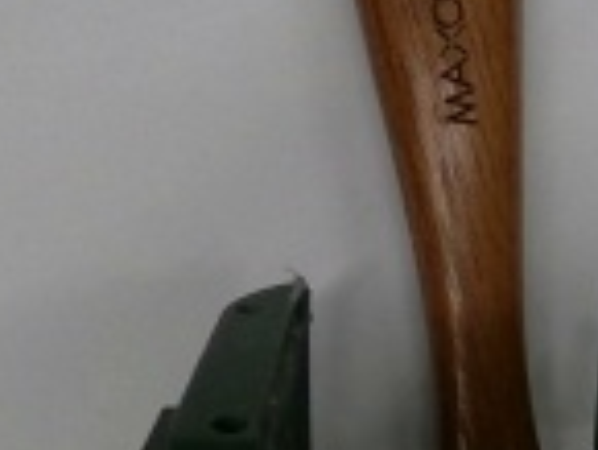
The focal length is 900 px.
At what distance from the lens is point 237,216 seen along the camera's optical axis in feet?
0.40

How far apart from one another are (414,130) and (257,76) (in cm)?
3.5

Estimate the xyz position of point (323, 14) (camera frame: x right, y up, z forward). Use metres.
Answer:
(0.004, 0.028, 0.123)

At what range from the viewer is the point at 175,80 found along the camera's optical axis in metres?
0.12

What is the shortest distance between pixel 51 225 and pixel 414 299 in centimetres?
4.9

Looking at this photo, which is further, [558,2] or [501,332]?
[558,2]

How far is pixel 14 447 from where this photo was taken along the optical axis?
4.71 inches

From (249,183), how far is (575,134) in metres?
0.04

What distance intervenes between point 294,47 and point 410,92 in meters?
0.03

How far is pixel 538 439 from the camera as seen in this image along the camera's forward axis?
0.303 feet

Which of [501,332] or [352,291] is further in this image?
[352,291]

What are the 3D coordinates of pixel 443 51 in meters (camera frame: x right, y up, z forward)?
(0.015, 0.018, 0.094)

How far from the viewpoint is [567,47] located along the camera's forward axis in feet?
0.40

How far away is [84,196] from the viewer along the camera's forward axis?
12.2 cm

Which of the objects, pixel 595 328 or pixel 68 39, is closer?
pixel 595 328

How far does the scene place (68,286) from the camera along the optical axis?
121mm

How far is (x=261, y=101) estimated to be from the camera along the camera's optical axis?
0.401ft

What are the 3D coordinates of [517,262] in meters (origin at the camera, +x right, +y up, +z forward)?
(0.023, -0.004, 0.094)

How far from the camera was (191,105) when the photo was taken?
0.12m

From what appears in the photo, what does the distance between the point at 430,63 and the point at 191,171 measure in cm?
4.0
